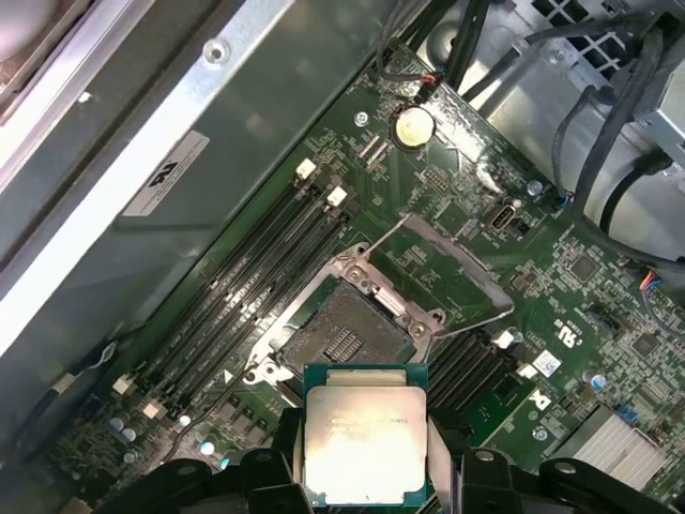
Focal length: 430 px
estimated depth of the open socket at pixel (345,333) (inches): 9.2
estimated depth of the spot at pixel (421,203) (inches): 9.1
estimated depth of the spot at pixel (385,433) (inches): 6.0
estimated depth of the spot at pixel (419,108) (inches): 8.7
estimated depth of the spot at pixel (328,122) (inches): 8.9
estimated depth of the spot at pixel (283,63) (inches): 5.0
